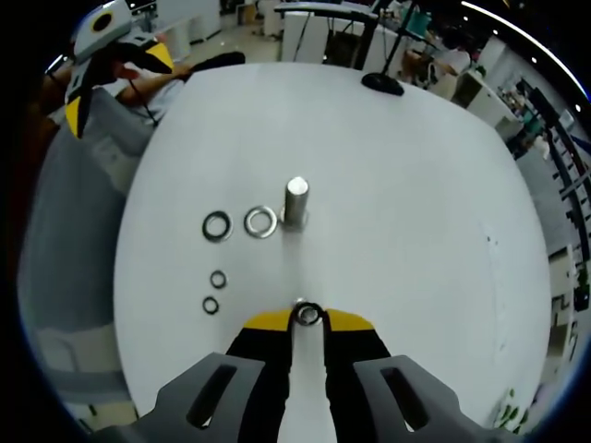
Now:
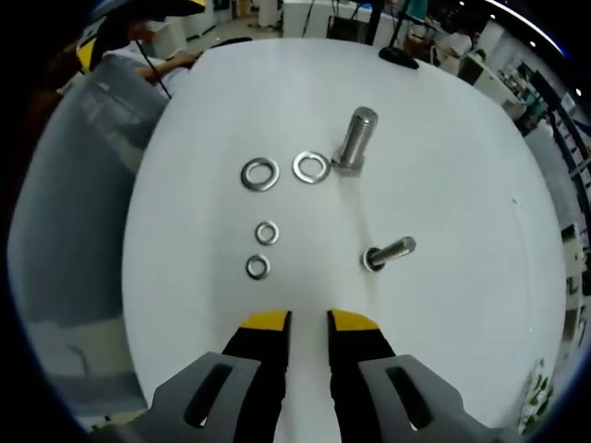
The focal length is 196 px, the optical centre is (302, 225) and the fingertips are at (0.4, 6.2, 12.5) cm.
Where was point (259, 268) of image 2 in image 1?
[212, 306]
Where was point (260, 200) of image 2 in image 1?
[216, 250]
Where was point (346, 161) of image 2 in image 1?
[288, 221]
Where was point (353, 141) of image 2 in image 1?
[290, 208]
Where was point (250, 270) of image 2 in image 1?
[206, 307]
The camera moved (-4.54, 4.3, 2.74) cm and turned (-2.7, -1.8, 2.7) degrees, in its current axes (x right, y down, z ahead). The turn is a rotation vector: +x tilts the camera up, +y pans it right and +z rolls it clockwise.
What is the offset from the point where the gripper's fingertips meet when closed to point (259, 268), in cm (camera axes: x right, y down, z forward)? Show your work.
Same point in image 1: (212, 306)
Lens distortion: too large to triangulate
Depth ≈ 14.4 cm
Right of the camera ≈ -3.3 cm
Down from the camera ≈ 3.3 cm
From the fingertips = (right, down, depth) − fingertips = (-3.3, 3.3, 14.4) − (0.4, 6.2, 12.5) = (-3.7, -2.9, 1.9) cm
Between the fingers? no
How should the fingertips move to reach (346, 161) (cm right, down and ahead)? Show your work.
Same point in image 1: (288, 221)
Lens distortion: small
Corrected for the turn = (288, 221) rotated by (2.7, 1.8, -2.7) degrees = (294, 212)
Parallax in x = 294 − 346 = -52 px
Pixels from centre = 294 − 302 = -8 px
Depth = (focal length × move right − pixels from centre × move ahead) / parallax = (196 × (-4.54) − (-8) × 2.74) / (-52) = (-889.84 − (-21.92)) / (-52) = -867.92 / (-52) = 16.7 cm
Right of the camera ≈ 4.0 cm
Down from the camera ≈ -5.7 cm
From the fingertips = (right, down, depth) − fingertips = (4.0, -5.7, 16.7) − (0.4, 6.2, 12.5) = (3.6, -11.9, 4.2) cm
Between the fingers? no
